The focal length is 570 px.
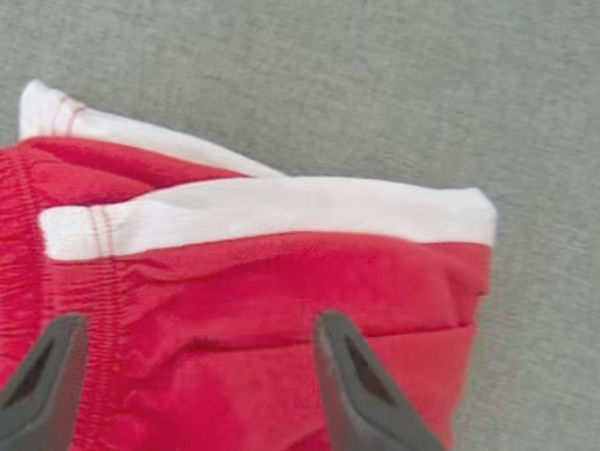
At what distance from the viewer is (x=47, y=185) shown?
0.512 ft

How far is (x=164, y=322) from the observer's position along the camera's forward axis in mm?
149

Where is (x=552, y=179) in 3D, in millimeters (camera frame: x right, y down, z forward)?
(83, -15, 202)

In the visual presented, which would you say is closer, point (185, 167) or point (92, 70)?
point (185, 167)

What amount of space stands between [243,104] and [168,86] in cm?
2.6

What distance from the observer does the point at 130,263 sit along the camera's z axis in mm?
146

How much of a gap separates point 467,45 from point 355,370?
14.8 centimetres

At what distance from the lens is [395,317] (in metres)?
0.158

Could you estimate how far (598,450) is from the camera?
19.8cm

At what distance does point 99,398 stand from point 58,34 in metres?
0.122

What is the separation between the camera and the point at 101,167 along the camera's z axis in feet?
0.527

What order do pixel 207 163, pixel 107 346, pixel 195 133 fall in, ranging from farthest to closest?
1. pixel 195 133
2. pixel 207 163
3. pixel 107 346

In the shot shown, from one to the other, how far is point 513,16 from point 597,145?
0.168 ft

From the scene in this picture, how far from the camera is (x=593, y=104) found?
207 millimetres

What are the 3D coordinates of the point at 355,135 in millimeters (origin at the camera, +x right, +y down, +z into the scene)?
(18, -29, 195)

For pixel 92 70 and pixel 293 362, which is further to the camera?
pixel 92 70

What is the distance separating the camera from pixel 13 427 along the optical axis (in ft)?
0.235

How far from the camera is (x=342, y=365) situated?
0.297ft

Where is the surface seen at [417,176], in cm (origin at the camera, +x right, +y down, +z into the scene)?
(3.8, -1.6, 19.6)

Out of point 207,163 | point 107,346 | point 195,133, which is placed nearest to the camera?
point 107,346

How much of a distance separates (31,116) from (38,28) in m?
0.044

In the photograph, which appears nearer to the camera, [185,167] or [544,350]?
[185,167]

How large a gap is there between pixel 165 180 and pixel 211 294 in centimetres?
3.7
